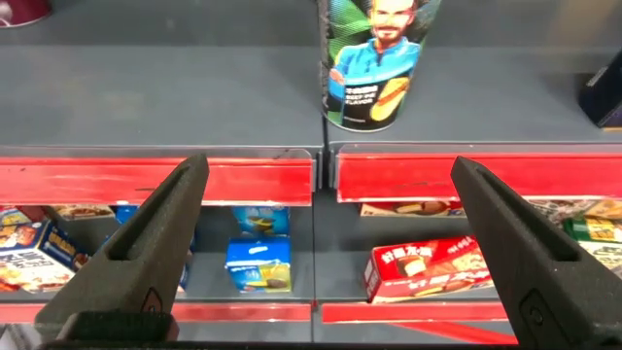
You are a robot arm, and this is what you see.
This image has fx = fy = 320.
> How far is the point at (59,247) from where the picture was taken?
approx. 465 mm
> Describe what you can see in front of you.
Two dark gripper fingers reach in from the lower left and lower right, in front of grey shelves with red strips along their edges. A cylindrical container with a picture of a bearded man in blue stands on the upper shelf, near the middle. Colourful boxes, including a red one and a blue and yellow one, sit on the shelf below.
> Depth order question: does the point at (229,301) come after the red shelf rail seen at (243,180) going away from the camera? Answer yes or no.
yes
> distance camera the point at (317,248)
approx. 567 mm
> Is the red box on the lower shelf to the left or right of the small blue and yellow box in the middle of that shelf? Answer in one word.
Right
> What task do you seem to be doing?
I seem to be reaching towards store-style shelves, perhaps to pick up or place a packaged item.
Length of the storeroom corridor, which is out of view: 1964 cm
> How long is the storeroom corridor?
The storeroom corridor is 1964 cm long.
